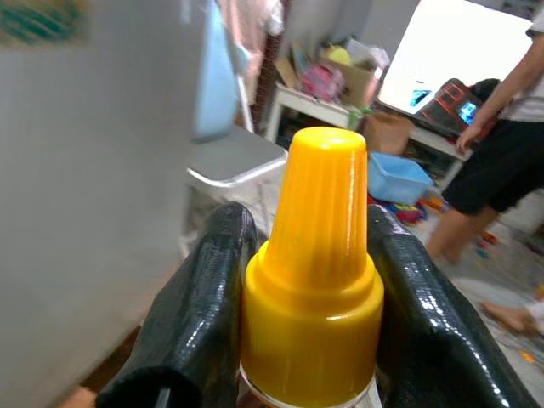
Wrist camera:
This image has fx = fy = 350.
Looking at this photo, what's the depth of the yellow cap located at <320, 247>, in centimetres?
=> Around 6.1 cm.
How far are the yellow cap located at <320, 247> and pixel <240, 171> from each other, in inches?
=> I'd say 34.8 in.
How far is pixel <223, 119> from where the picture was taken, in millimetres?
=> It's roughly 1036 mm from the lens.
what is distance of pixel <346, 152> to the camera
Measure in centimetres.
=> 6.1 cm, roughly.
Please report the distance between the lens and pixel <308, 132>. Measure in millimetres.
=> Looks like 67 mm.
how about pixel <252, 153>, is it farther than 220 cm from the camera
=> no
